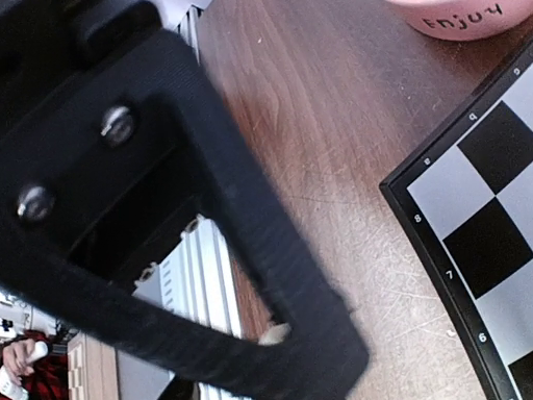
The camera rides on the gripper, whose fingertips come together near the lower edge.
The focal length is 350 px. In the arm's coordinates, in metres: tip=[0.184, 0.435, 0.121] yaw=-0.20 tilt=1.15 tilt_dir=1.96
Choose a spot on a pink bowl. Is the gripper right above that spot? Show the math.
Pink bowl: pixel (485, 10)
Spot straight below the gripper: (414, 363)
Gap right in the image ≈ 0.098 m
Gap up in the image ≈ 0.147 m
Image right, in the arm's axes = (cos(yaw), sin(yaw)) = (cos(-0.20), sin(-0.20)) = (0.980, -0.199)
Image up, in the arm's axes = (-sin(yaw), cos(yaw)) = (0.199, 0.980)
Move = gap right × image right + gap up × image up = 0.098 × (0.980, -0.199) + 0.147 × (0.199, 0.980) = (0.125, 0.125) m
Goal = tip + move = (0.184, 0.435) + (0.125, 0.125) = (0.309, 0.560) m
Length of the move = √(0.125² + 0.125²) = 0.177 m
Lined up (within 0.02 m)? 0.177 ≥ 0.02, so no
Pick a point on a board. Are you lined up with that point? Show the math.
Board: pixel (481, 198)
Spot straight below the gripper: (414, 363)
Gap right in the image ≈ 0.054 m
Gap up in the image ≈ 0.065 m
Image right, in the arm's axes = (cos(yaw), sin(yaw)) = (cos(-0.20), sin(-0.20)) = (0.980, -0.199)
Image up, in the arm's axes = (-sin(yaw), cos(yaw)) = (0.199, 0.980)
Move = gap right × image right + gap up × image up = 0.054 × (0.980, -0.199) + 0.065 × (0.199, 0.980) = (0.066, 0.053) m
Goal = tip + move = (0.184, 0.435) + (0.066, 0.053) = (0.250, 0.488) m
Length of the move = √(0.066² + 0.053²) = 0.085 m
Lined up (within 0.02 m)? 0.085 ≥ 0.02, so no
